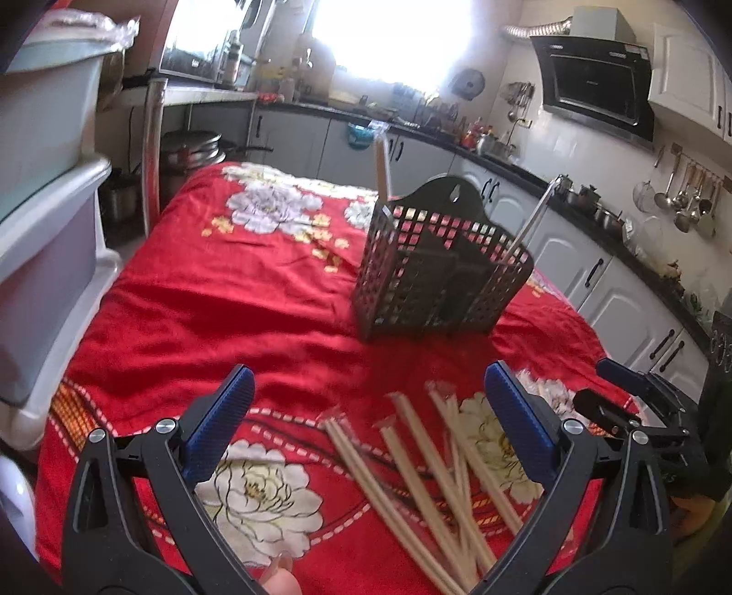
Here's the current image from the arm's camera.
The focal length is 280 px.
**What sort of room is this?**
It looks like a kitchen, with white cabinets, a dark countertop and a range hood.

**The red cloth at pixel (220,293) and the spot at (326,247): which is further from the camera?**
the spot at (326,247)

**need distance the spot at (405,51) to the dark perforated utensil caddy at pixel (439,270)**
225.1 cm

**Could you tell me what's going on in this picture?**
A two-fingered gripper is held over a table in a kitchen, with several wrapped chopstick-like sticks lying in front of a dark perforated basket that already holds a couple of sticks.

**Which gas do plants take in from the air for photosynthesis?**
Carbon dioxide

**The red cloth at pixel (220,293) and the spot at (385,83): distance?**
213.8 cm

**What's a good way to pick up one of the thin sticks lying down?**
Close the fingers gently across the middle of a single stick and lift it slowly.

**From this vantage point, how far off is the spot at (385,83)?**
168.8 cm

